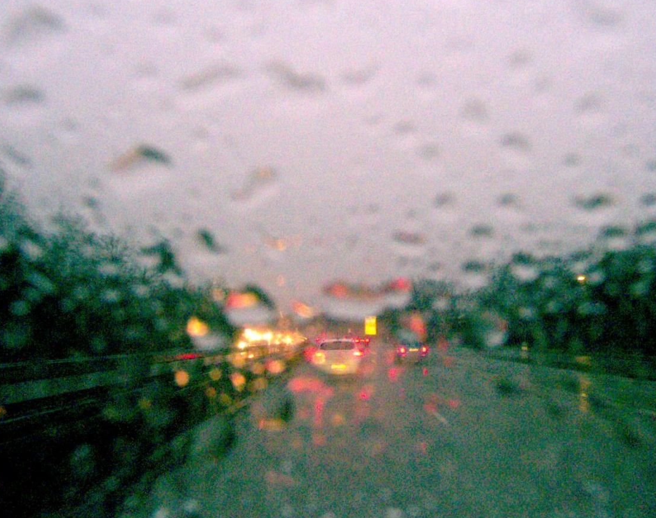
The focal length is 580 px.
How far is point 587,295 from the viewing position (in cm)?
2465

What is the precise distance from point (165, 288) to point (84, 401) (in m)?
4.49

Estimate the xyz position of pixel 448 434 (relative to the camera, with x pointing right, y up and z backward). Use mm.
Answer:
(1851, -2655, -8539)

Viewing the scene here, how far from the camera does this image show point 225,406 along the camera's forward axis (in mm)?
12303

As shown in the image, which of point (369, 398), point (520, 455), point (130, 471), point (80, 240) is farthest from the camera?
point (80, 240)

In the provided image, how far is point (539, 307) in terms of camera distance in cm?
2537

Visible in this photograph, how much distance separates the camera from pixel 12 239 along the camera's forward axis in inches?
1569

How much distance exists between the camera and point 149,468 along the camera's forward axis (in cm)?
673

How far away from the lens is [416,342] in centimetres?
3044

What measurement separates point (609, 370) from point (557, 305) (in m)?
4.74

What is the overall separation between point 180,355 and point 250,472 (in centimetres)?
564

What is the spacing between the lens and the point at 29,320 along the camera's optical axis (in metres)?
45.2

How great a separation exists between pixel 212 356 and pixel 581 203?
17510 millimetres

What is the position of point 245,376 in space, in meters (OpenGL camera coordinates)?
(-2.98, -4.27, -20.70)

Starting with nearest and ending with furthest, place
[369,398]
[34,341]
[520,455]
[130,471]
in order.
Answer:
[130,471]
[520,455]
[369,398]
[34,341]

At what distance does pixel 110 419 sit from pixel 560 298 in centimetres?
2129

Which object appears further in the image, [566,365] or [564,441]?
[566,365]

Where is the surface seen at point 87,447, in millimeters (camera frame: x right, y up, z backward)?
(-3176, -2471, -7504)

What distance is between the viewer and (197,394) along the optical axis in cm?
1403

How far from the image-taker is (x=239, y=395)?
47.3ft

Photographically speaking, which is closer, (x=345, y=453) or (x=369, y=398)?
(x=345, y=453)

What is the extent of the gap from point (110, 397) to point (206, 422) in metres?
2.02

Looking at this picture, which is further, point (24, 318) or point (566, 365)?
point (24, 318)
